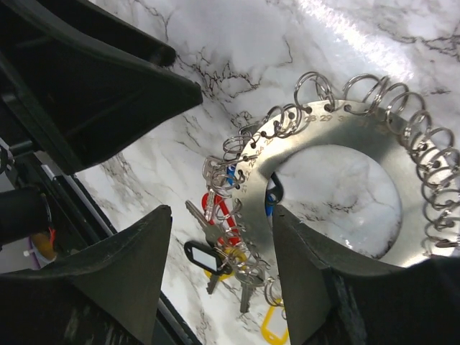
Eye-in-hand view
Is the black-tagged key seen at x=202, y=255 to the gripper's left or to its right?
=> Left, I think.
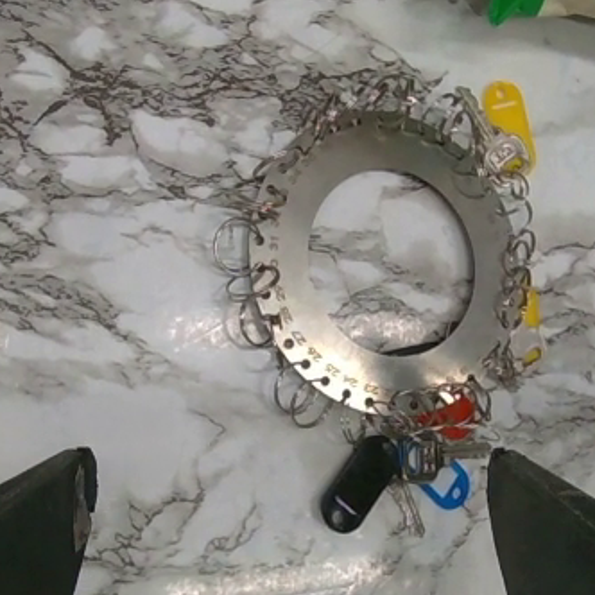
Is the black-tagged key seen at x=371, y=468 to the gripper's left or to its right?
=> Right, I think.
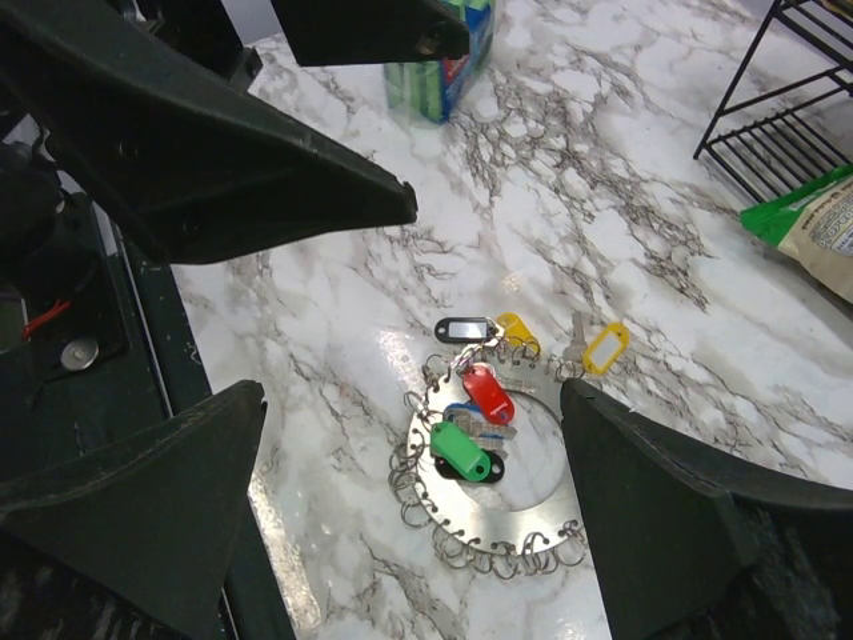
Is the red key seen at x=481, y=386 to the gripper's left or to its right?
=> Right, I think.
